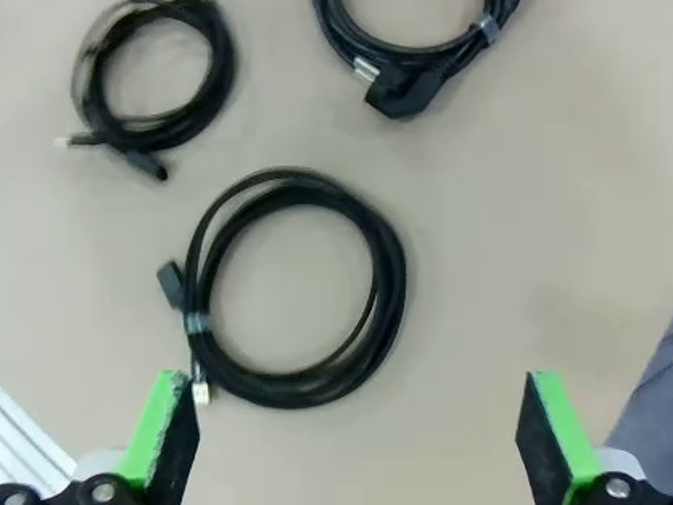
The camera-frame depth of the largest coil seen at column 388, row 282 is 36.8 cm.
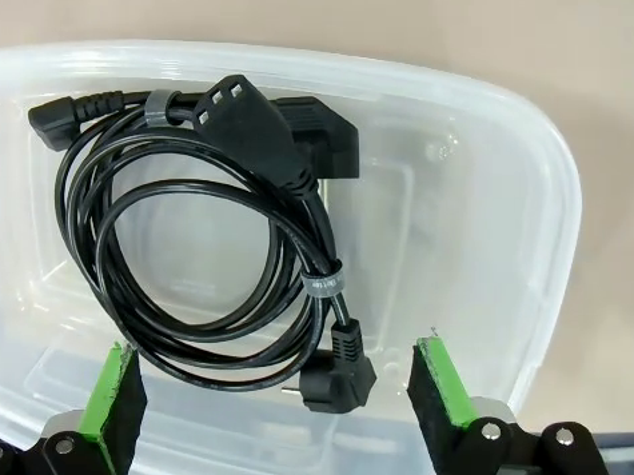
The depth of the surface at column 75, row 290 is 30.7 cm.
